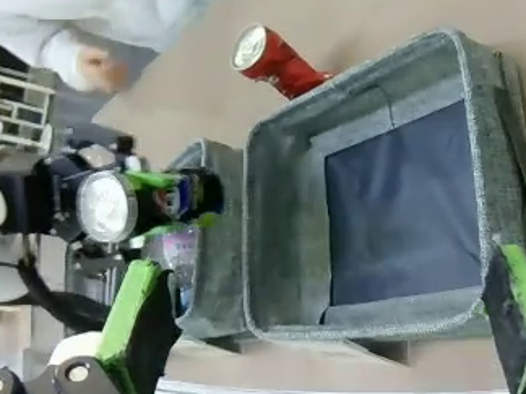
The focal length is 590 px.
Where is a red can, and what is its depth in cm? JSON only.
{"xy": [265, 57], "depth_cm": 57.2}
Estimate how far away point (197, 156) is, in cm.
70.7
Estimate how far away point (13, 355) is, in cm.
216.6
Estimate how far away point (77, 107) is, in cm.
467.9
